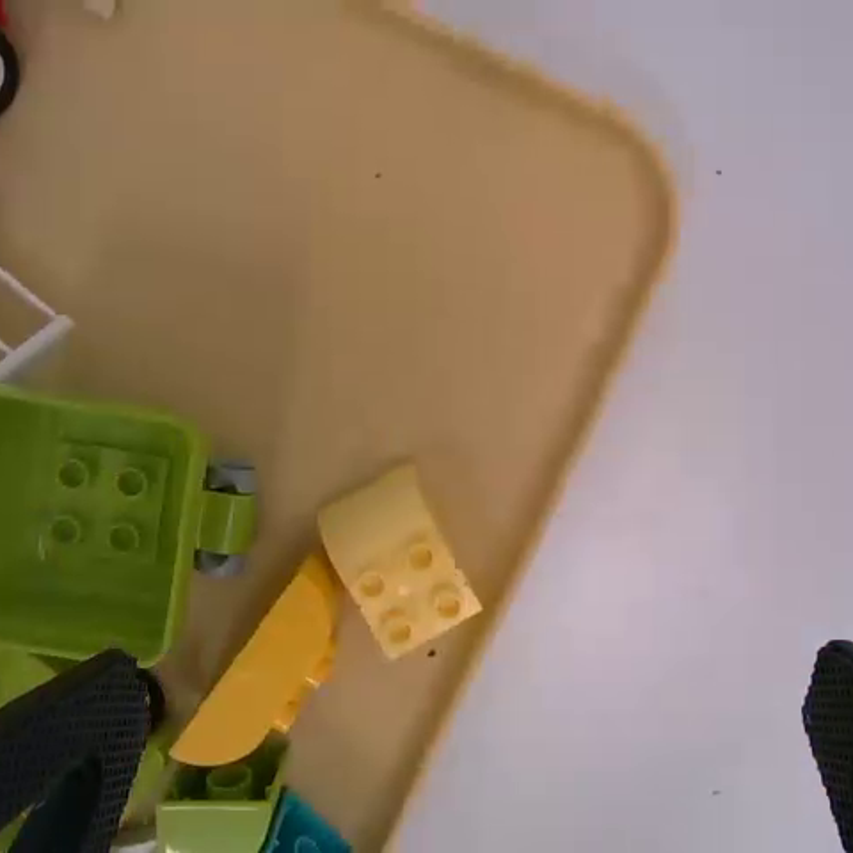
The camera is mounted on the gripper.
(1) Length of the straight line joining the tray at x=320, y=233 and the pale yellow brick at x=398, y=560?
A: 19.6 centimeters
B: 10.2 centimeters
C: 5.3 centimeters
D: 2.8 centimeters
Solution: B: 10.2 centimeters
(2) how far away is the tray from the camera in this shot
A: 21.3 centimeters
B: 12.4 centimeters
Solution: A: 21.3 centimeters
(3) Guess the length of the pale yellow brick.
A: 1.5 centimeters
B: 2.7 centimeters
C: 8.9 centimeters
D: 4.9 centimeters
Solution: D: 4.9 centimeters
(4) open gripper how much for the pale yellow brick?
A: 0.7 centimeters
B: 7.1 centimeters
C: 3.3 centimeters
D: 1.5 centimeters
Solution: C: 3.3 centimeters
